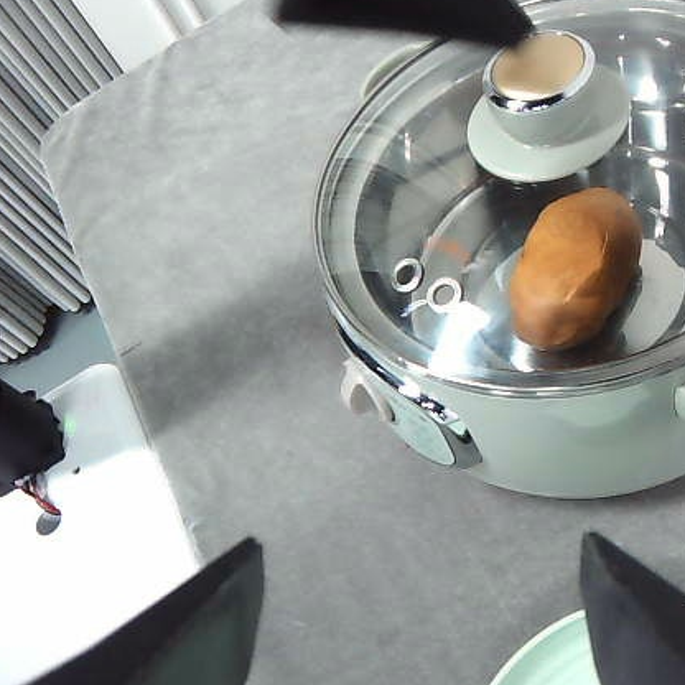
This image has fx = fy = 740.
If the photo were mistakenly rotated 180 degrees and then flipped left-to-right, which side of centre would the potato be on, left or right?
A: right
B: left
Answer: A
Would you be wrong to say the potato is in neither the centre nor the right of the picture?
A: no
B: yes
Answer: B
